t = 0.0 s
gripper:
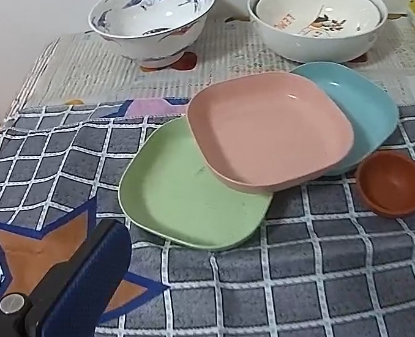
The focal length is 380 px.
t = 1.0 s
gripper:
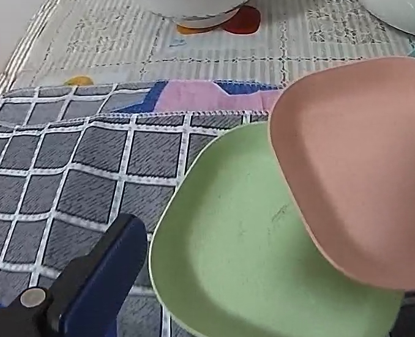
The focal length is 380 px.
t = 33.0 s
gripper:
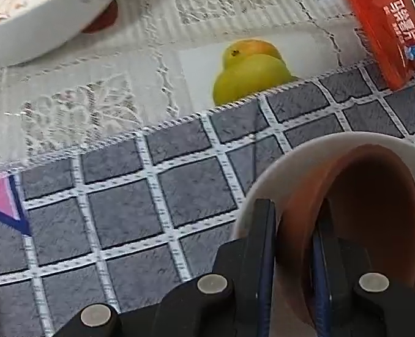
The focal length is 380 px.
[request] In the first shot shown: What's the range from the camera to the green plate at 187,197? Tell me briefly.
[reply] About 0.371 m from the camera.
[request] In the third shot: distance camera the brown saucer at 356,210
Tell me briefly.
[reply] 0.132 m, roughly.
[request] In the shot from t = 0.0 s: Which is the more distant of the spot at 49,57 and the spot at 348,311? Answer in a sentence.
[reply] The spot at 49,57 is more distant.
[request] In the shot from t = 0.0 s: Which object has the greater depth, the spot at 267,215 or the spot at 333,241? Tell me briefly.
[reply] the spot at 267,215
